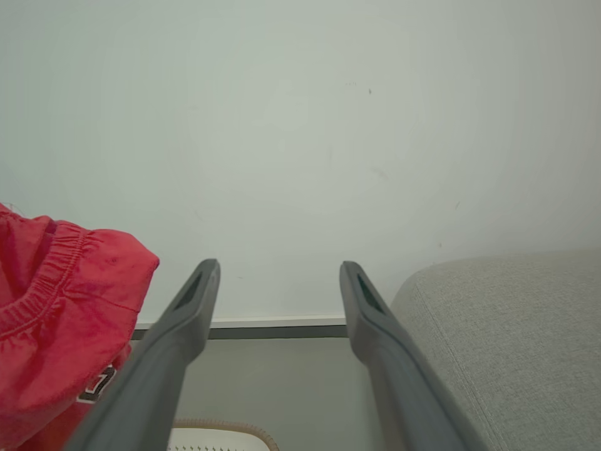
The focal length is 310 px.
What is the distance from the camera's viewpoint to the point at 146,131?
0.668 metres

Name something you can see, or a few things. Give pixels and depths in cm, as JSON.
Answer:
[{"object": "seat", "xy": [541, 338], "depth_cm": 29.0}, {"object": "basket", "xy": [221, 431], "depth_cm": 45.0}]

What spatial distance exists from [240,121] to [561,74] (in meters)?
0.613

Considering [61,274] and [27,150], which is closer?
[61,274]

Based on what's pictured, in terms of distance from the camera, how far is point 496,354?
0.294 m

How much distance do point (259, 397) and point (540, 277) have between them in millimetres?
578

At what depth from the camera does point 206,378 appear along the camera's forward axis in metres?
0.723

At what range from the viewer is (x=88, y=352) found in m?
0.169

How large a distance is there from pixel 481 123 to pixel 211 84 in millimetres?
540

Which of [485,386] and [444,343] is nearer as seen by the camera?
[485,386]

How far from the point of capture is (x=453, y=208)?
68.3 centimetres

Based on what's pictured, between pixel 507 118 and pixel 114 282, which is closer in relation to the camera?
pixel 114 282

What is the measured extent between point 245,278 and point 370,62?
0.549m

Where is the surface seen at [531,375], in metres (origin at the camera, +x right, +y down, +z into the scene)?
(0.203, 0.131, 0.262)

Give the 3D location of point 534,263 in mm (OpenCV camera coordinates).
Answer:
(308, 50, 408)

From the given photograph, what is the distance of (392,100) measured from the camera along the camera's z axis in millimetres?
620

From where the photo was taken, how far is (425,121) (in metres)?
0.629

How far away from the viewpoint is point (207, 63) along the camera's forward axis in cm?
61.6
